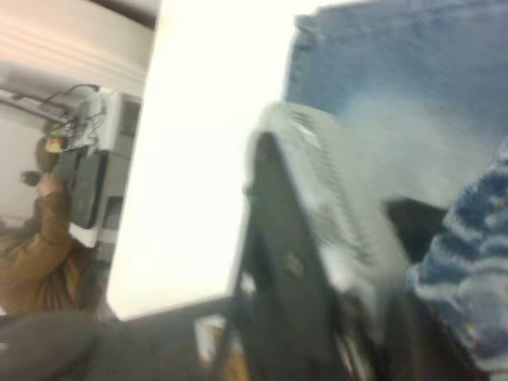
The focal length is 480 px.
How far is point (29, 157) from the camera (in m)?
2.952
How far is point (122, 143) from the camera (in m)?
1.764
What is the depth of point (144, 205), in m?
0.814
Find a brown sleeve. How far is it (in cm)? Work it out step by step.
Location: (30, 261)
Edges: (14, 284), (67, 208)
Apparent size = sqrt((67 - 14)**2 + (284 - 208)**2) = 93 px
Physical size ~ 39.5 cm
Distance from the camera = focal length * physical size / apparent size = 480 * 39.5 / 93 = 203.9 cm
